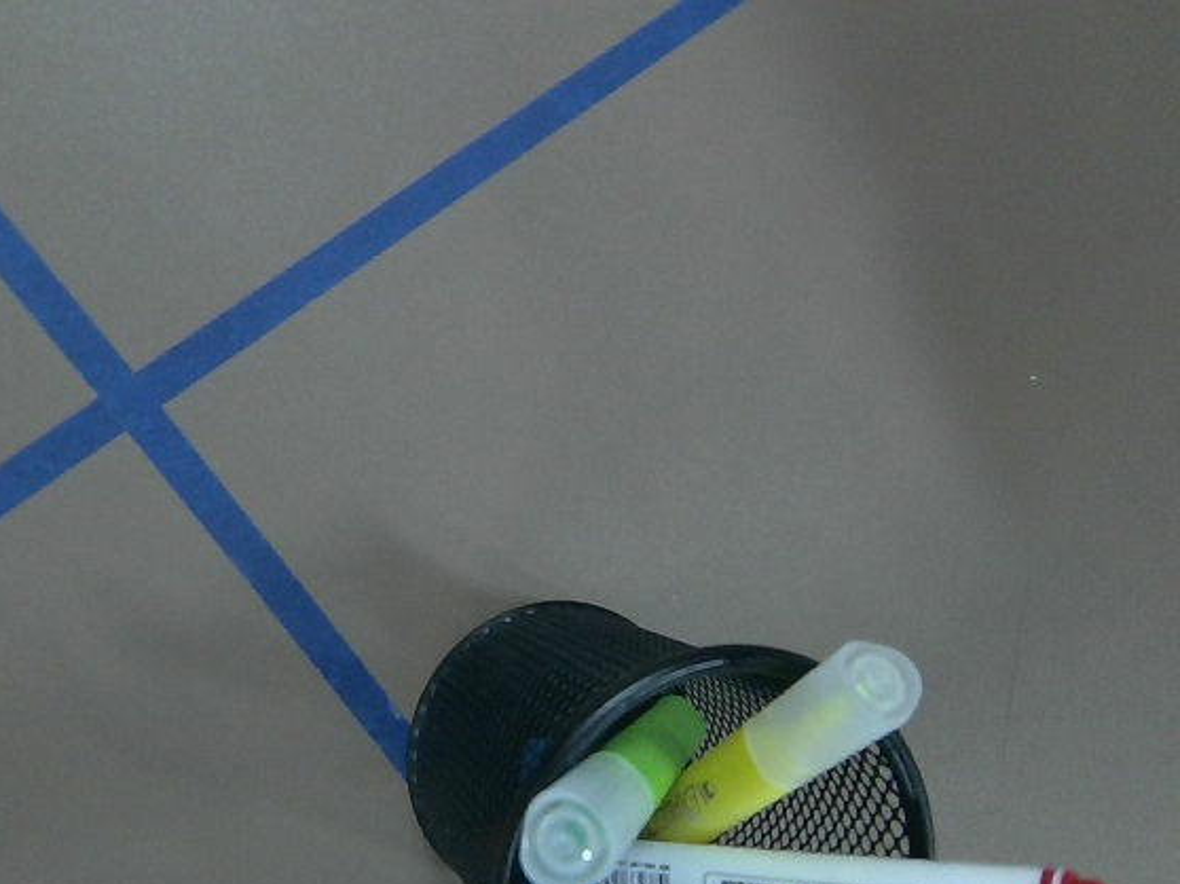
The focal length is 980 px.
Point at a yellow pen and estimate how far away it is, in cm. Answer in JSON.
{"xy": [863, 692], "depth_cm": 16.2}
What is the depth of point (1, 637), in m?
0.230
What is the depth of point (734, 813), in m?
0.200
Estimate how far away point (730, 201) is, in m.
0.280
